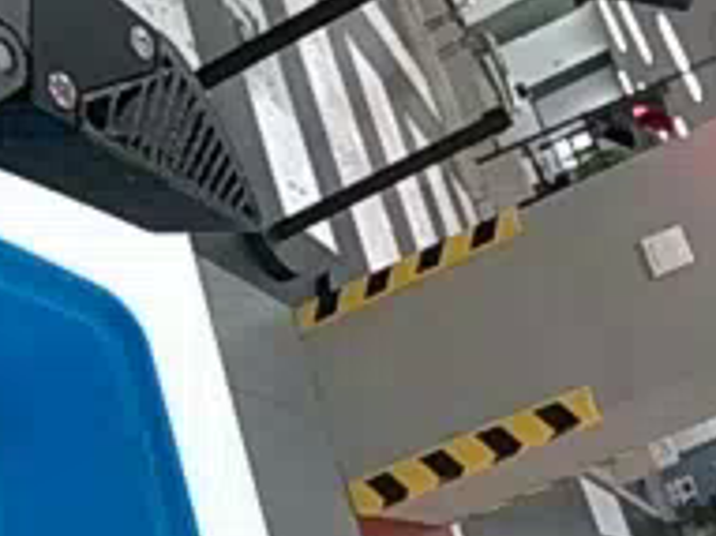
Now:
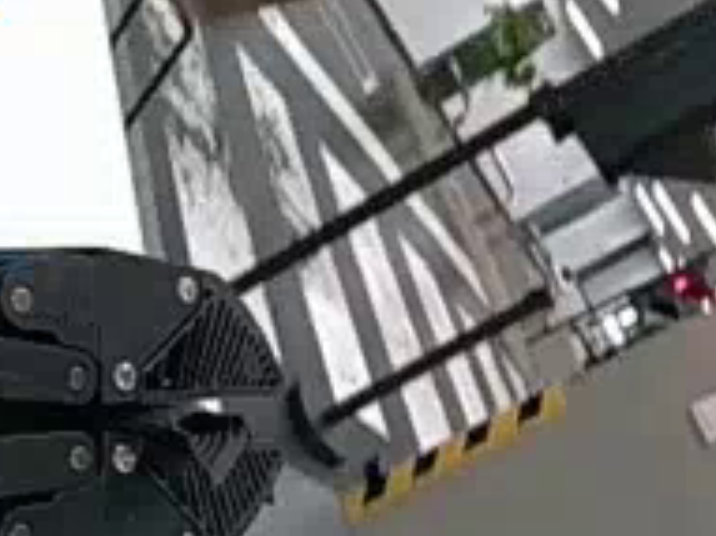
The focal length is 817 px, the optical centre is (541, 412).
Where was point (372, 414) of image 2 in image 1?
[323, 231]
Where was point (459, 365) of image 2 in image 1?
[409, 186]
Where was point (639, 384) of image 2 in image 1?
[591, 213]
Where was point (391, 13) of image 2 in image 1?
out of view
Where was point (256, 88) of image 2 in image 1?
out of view
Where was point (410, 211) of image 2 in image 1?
[359, 9]
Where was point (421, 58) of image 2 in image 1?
out of view
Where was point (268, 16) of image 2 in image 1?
out of view
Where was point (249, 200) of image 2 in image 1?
out of view
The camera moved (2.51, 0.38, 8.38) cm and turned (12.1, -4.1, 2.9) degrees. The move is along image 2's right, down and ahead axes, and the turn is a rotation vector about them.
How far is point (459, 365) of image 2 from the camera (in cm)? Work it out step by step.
In image 1: (409, 186)
Lens distortion: small
Corrected for the turn = (409, 186) rotated by (-12.1, 4.1, -2.9) degrees = (466, 370)
Parallax in x = 466 − 459 = 7 px, too small to triangulate
Estimated depth ≈ 506.5 cm
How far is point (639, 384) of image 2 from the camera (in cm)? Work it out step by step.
In image 1: (591, 213)
Lens distortion: small
Corrected for the turn = (591, 213) rotated by (-12.1, 4.1, -2.9) degrees = (642, 385)
Parallax in x = 642 − 639 = 3 px, too small to triangulate
Estimated depth ≈ 244.2 cm
